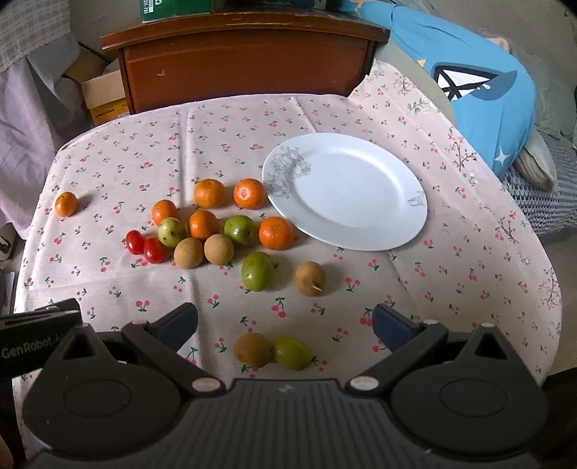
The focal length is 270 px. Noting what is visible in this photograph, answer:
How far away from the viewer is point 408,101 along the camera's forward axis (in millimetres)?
361

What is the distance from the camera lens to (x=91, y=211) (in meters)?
0.270

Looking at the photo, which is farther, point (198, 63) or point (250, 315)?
point (198, 63)

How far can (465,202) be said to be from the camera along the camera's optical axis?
1.012 ft

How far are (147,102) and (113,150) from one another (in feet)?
0.403

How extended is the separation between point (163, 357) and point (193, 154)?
323 mm

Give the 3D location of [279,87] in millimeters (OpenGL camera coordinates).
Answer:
(-10, 290, -442)

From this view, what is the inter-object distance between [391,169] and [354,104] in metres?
0.208

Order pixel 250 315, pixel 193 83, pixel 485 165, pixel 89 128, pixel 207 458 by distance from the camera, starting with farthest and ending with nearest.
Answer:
pixel 89 128, pixel 193 83, pixel 485 165, pixel 250 315, pixel 207 458

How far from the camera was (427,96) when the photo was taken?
1.068ft

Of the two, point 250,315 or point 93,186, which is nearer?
point 250,315

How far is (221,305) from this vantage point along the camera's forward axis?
0.738ft

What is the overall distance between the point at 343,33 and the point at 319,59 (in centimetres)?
7.1

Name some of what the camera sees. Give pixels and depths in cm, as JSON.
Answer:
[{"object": "brown wooden cabinet", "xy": [245, 58], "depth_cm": 37.7}, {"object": "cherry-print tablecloth", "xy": [469, 274], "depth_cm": 26.1}, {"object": "green fruit", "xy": [292, 353], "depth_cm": 18.6}, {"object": "blue garment", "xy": [480, 79], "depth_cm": 22.6}, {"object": "brown fruit", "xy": [252, 350], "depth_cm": 18.3}, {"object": "empty white plate", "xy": [346, 191], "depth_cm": 31.6}]

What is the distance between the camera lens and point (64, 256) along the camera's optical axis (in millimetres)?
230

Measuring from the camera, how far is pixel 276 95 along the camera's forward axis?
17.53 inches

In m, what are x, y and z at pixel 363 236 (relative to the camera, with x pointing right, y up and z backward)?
(0.081, 0.006, -0.269)

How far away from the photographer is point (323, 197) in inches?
12.03
